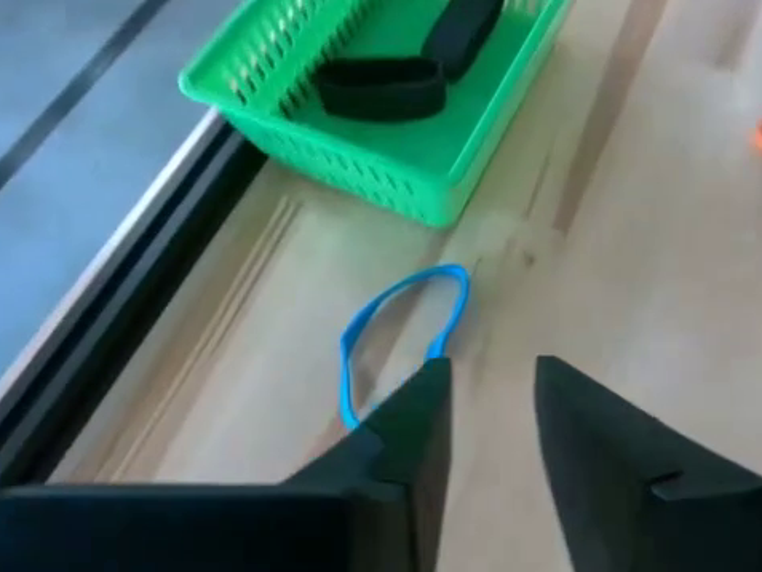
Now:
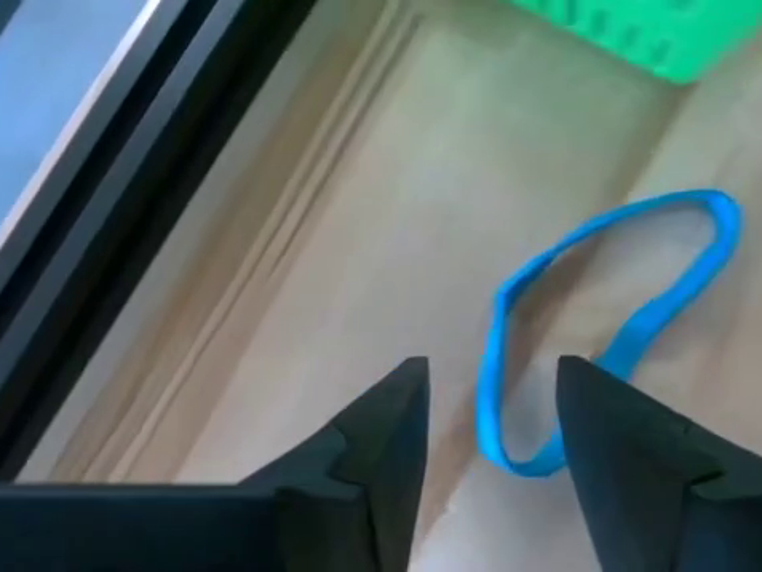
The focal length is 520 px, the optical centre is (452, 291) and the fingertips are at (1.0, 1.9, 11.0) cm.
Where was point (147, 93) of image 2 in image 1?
[138, 254]
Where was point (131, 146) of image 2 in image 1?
[125, 285]
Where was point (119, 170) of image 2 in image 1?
[116, 300]
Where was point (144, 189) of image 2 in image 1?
[131, 310]
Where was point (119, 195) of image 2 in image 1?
[116, 314]
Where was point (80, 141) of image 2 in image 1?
[96, 283]
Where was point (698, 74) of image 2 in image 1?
[448, 222]
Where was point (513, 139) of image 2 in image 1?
[356, 264]
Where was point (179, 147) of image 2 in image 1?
[155, 284]
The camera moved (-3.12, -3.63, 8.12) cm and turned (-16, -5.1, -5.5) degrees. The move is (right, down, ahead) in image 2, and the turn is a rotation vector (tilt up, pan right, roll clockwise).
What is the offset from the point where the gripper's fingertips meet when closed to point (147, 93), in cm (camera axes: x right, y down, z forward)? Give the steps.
Same point in image 1: (138, 254)
Lens distortion: small
Corrected for the turn = (138, 254) rotated by (16, 5.1, 5.5) degrees = (192, 78)
Disparity in x = 192 - 147 = 45 px
Pixels from centre = 192 - 452 = -260 px
Depth = (focal length * move right - pixels from centre * move ahead) / disparity = (520 * (-3.12) - (-260) * 8.12) / 45 = (-1622.4 - (-2111.2)) / 45 = 488.8 / 45 = 10.9 cm
Right of the camera = (x - centre x) * depth / focal length = (147 - 452) * 10.9 / 520 = -6.4 cm
Down from the camera = (y - centre y) * depth / focal length = (93 - 291) * 10.9 / 520 = -4.2 cm
From the fingertips = (right, down, depth) - fingertips = (-6.4, -4.2, 10.9) - (1.0, 1.9, 11.0) = (-7.4, -6.1, -0.1) cm
Would the fingertips close on that exact spot? no
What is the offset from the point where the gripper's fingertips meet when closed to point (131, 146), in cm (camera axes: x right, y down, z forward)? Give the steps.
Same point in image 1: (125, 285)
Lens distortion: small
Corrected for the turn = (125, 285) rotated by (16, 5.1, 5.5) degrees = (181, 110)
Disparity in x = 181 - 131 = 50 px
Pixels from centre = 181 - 452 = -271 px
Depth = (focal length * move right - pixels from centre * move ahead) / disparity = (520 * (-3.12) - (-271) * 8.12) / 50 = (-1622.4 - (-2200.52)) / 50 = 578.12 / 50 = 11.6 cm
Right of the camera = (x - centre x) * depth / focal length = (131 - 452) * 11.6 / 520 = -7.2 cm
Down from the camera = (y - centre y) * depth / focal length = (146 - 291) * 11.6 / 520 = -3.2 cm
From the fingertips = (right, down, depth) - fingertips = (-7.2, -3.2, 11.6) - (1.0, 1.9, 11.0) = (-8.2, -5.1, 0.6) cm
Would the fingertips close on that exact spot? no
